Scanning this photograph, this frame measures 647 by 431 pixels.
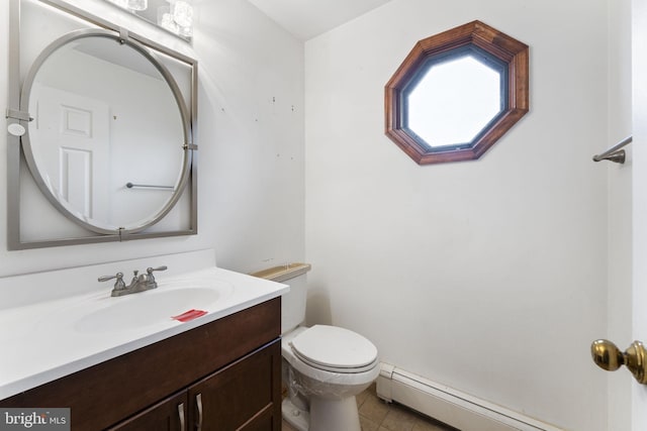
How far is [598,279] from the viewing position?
107cm

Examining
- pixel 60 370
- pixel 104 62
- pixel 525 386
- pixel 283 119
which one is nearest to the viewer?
pixel 60 370

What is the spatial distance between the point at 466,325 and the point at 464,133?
1.01m

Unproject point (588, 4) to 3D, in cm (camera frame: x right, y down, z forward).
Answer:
(109, -87, 107)

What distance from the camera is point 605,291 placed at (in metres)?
1.06

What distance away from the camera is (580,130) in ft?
3.59

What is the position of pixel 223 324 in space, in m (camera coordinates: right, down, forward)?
(-0.32, 0.35, 0.83)

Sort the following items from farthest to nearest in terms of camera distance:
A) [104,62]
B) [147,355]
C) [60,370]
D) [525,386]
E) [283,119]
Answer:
[283,119] → [525,386] → [104,62] → [147,355] → [60,370]

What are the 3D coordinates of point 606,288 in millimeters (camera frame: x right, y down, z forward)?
(1150, 296, 1059)

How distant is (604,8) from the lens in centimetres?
105

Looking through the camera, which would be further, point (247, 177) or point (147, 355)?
point (247, 177)

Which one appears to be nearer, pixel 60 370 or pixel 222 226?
pixel 60 370

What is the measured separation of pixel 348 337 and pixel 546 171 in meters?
1.23

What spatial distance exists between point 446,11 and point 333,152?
37.9 inches

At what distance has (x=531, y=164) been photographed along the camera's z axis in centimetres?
119

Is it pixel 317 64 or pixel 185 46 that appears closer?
pixel 185 46

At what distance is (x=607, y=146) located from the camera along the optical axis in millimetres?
1049

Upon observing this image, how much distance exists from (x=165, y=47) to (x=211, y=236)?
2.91 feet

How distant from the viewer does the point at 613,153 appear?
0.88 meters

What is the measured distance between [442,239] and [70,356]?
1.48m

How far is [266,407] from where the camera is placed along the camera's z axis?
3.19 feet

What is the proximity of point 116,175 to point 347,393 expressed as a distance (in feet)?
4.40

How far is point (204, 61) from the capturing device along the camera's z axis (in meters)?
1.32
